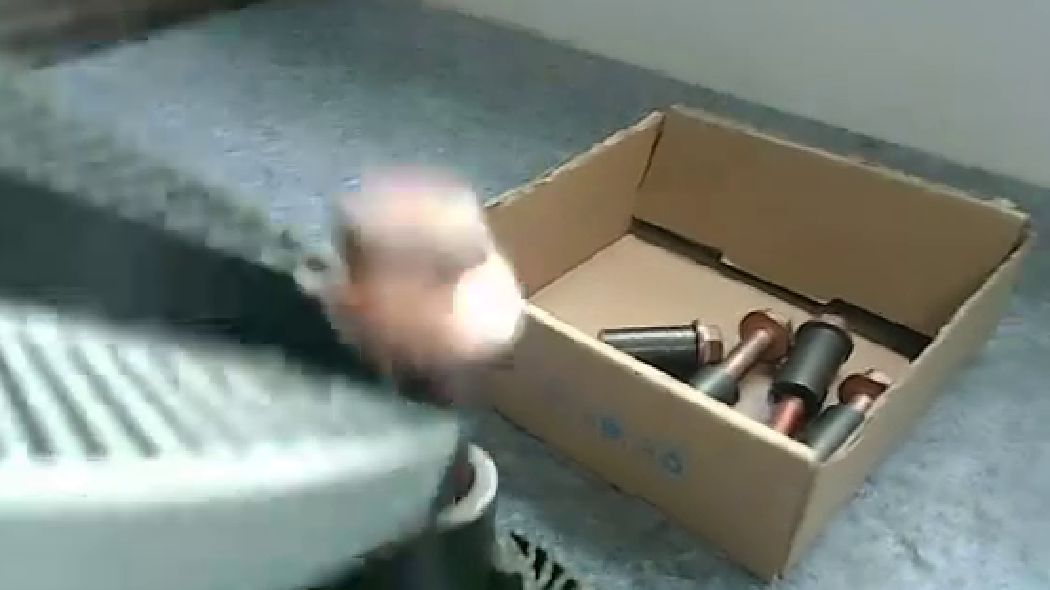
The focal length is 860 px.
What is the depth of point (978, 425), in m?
0.290
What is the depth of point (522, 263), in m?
0.347
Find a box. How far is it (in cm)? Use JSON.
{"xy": [691, 214], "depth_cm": 36.9}
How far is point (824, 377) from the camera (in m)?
0.289
